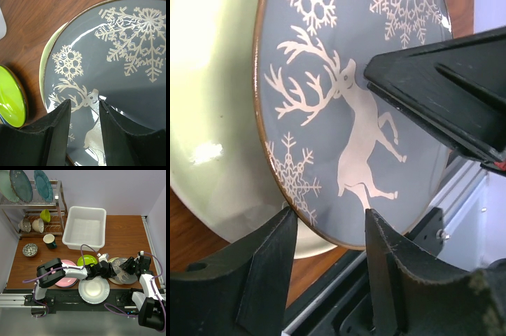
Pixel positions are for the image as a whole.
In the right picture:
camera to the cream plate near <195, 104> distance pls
~12.4 centimeters.
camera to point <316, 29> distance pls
~14.5 centimeters.
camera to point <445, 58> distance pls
~13.2 centimeters.
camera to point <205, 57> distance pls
~12.2 centimeters.
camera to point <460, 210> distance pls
~41.4 centimeters.
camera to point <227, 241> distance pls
~15.4 centimeters.
